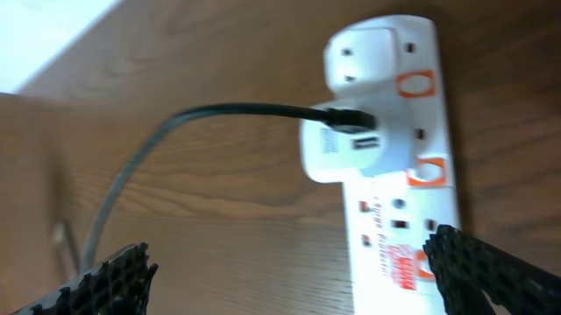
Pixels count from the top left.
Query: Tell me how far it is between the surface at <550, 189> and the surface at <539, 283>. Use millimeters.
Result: They're about 132 mm apart.
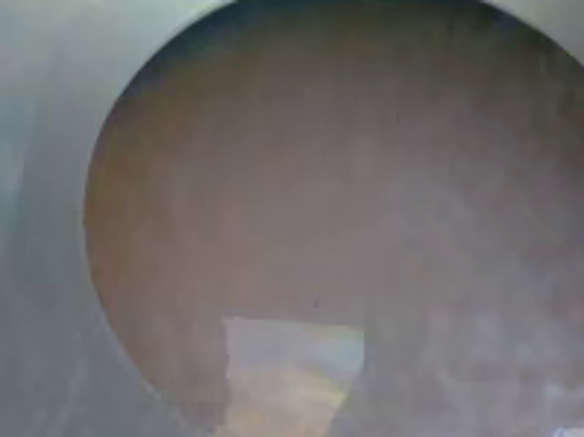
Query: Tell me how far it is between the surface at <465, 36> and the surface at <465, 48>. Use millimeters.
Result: They're about 1 mm apart.
